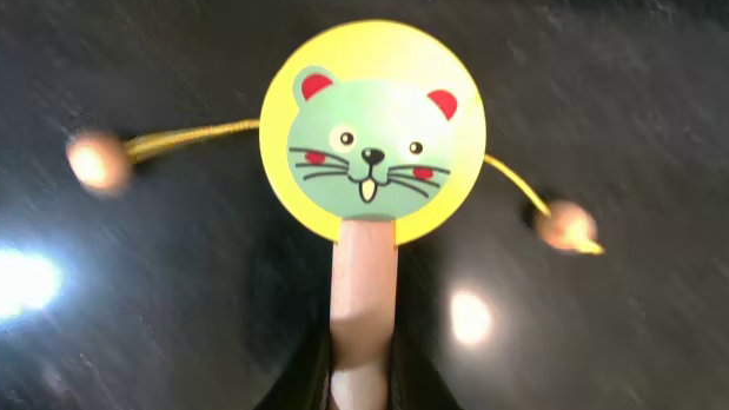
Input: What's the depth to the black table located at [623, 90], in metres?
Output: Approx. 0.097 metres.
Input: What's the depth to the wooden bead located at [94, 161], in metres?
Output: Approx. 0.087 metres.
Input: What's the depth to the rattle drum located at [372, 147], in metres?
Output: Approx. 0.071 metres.
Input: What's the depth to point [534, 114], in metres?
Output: Approx. 0.097 metres.
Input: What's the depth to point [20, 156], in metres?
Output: Approx. 0.094 metres.
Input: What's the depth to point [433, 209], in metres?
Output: Approx. 0.075 metres.
